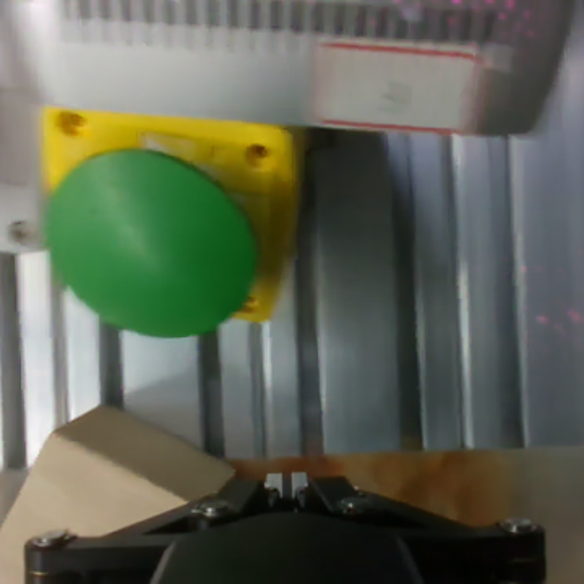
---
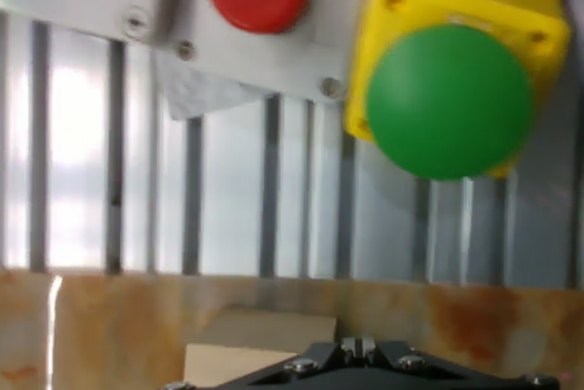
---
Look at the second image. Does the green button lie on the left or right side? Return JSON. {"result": "right"}
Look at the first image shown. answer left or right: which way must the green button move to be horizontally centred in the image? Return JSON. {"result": "right"}
